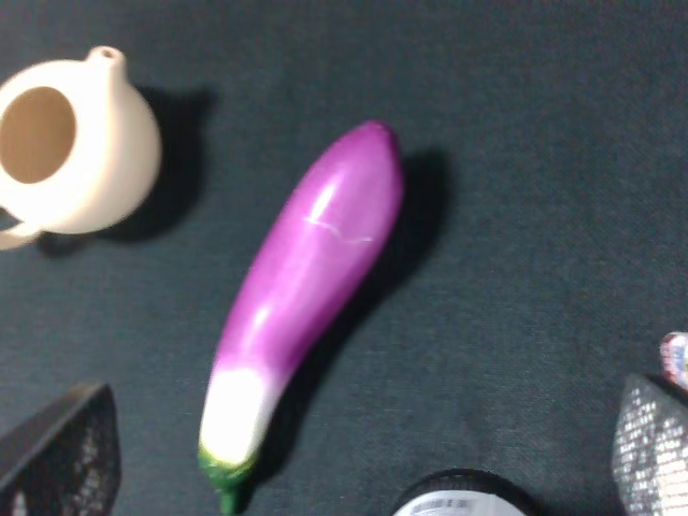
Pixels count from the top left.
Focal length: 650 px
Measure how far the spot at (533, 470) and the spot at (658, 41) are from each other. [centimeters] 21.2 centimetres.
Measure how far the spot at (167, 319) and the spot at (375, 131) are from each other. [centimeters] 15.6 centimetres.
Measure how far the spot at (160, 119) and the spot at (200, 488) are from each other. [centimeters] 20.2 centimetres.
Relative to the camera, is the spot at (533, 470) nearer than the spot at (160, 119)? Yes.
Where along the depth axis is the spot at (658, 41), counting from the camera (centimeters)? 31.4 centimetres.
